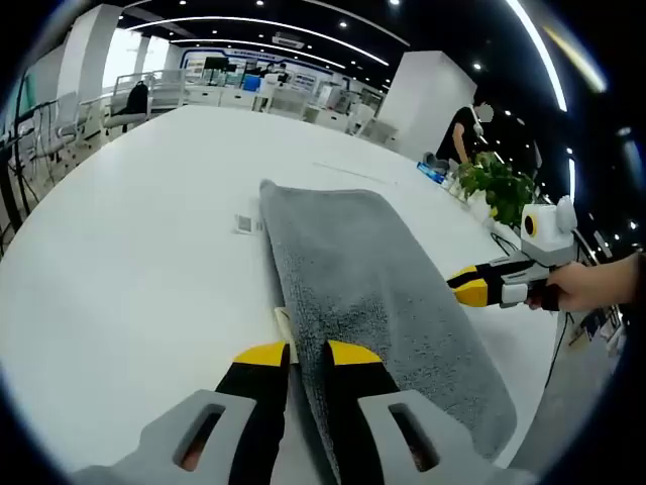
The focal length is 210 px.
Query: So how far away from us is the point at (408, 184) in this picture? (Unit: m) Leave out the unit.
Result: 0.567
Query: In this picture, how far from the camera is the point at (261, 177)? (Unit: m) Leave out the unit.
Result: 0.290
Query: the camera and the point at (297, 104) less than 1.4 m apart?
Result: No
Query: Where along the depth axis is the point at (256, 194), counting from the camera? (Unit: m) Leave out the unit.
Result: 0.250
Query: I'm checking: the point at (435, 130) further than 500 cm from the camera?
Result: No
